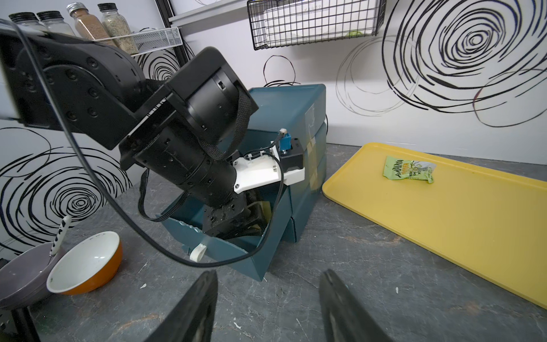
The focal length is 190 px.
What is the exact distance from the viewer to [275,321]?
28.3 centimetres

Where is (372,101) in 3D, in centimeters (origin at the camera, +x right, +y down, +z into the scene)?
(30.5, -18.8, 55.7)

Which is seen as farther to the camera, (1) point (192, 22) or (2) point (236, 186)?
(1) point (192, 22)

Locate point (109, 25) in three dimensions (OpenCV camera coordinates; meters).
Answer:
(-0.437, -0.375, 0.528)

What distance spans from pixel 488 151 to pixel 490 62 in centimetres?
19.8

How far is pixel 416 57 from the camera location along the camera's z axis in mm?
464

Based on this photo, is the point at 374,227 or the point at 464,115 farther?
the point at 464,115

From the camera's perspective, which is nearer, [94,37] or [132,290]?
[132,290]

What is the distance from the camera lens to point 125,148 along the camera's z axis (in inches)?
6.78

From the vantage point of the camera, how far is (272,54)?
0.64 meters

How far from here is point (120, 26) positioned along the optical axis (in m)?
0.54

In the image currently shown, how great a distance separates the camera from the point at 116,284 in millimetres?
377

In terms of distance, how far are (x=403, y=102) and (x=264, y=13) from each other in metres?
0.42

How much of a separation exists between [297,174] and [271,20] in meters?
0.35

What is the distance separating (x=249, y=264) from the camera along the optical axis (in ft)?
0.78

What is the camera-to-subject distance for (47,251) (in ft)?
1.33

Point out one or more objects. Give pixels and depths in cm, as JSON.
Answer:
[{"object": "white-and-orange bowl", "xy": [85, 266], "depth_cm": 39.4}]

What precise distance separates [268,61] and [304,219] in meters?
0.52
